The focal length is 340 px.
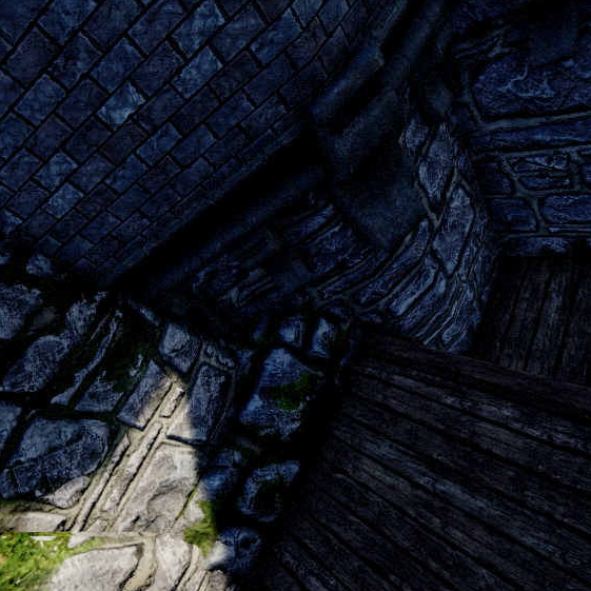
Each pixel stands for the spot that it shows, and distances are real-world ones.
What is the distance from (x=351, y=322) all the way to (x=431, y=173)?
1870 millimetres

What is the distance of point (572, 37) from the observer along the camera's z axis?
103 inches

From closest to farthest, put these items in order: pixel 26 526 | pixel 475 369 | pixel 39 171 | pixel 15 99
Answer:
1. pixel 15 99
2. pixel 39 171
3. pixel 26 526
4. pixel 475 369

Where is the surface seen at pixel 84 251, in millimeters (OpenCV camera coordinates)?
(-1397, -302, 2251)

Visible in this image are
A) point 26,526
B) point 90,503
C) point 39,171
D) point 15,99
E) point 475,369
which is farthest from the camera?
point 475,369

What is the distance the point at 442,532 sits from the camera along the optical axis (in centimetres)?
252

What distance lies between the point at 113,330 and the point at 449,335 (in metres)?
4.09

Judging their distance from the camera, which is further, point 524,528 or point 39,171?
point 524,528

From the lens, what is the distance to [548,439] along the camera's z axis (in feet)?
7.99

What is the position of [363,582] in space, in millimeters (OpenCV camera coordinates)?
(525, 2171, 2653)

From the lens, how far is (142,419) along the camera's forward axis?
2.67 meters

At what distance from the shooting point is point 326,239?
307 cm

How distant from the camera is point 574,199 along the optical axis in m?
4.04

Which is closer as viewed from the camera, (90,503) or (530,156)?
(90,503)

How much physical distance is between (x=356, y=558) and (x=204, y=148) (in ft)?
10.5

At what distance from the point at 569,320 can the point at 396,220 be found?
11.7 feet

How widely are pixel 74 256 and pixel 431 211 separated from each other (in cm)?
342

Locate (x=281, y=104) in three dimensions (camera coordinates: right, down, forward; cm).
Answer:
(-7, -105, 180)

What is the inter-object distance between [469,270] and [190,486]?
425cm

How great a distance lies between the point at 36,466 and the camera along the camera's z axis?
225 cm

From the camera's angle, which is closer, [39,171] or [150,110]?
[150,110]

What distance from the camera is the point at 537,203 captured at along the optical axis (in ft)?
14.3

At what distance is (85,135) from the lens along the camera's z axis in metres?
1.77
